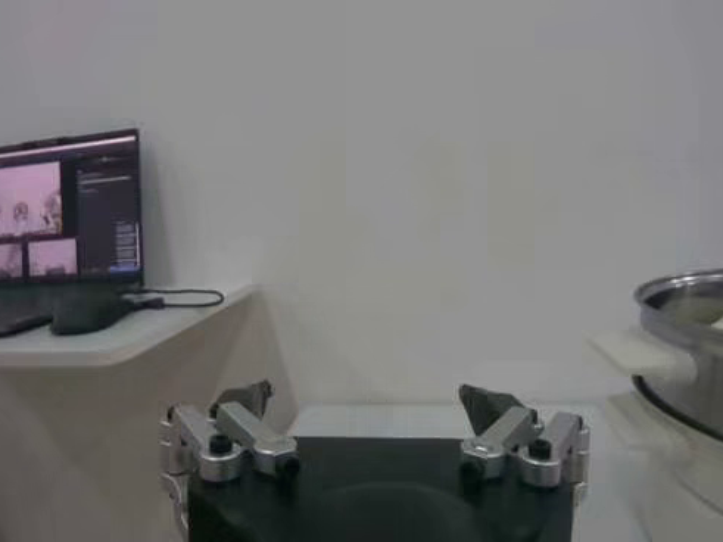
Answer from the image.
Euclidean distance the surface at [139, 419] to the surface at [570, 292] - 756 millimetres
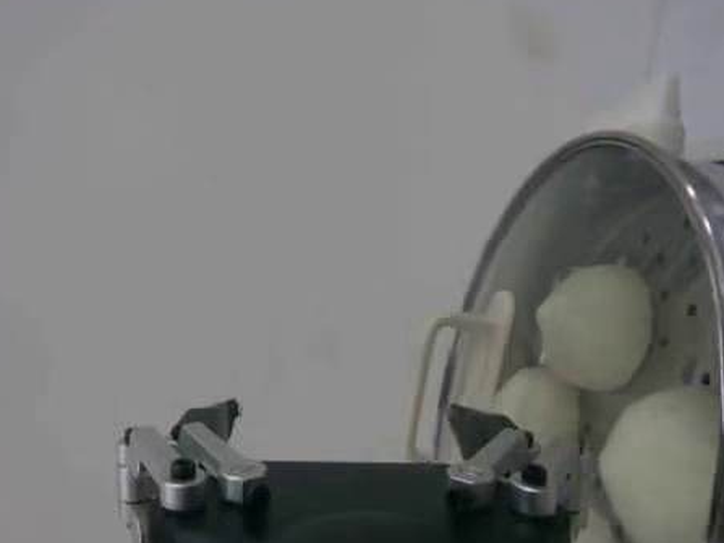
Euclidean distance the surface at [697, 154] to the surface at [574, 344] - 322 millimetres
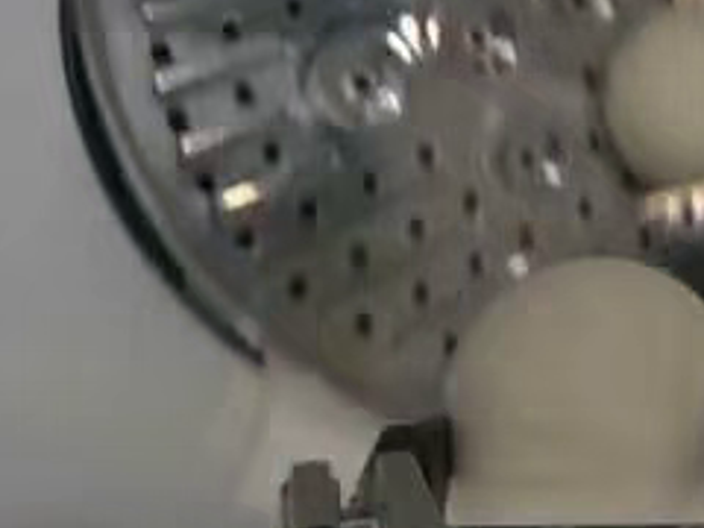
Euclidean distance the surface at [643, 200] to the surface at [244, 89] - 167 millimetres
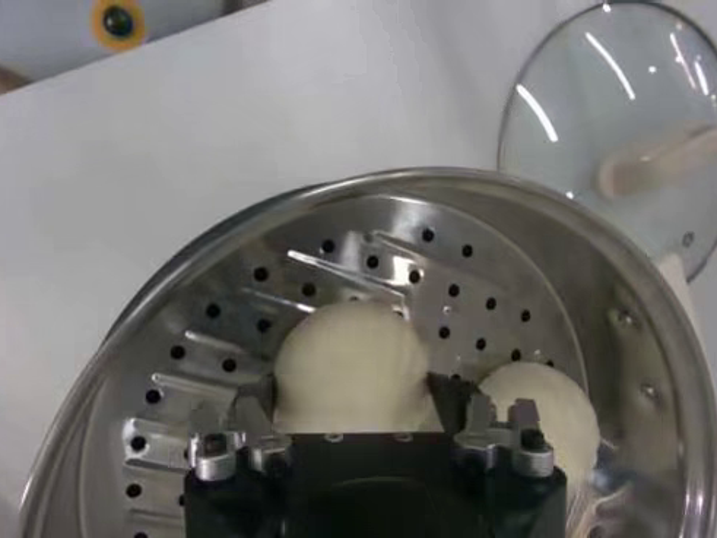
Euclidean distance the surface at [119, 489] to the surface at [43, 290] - 180 millimetres
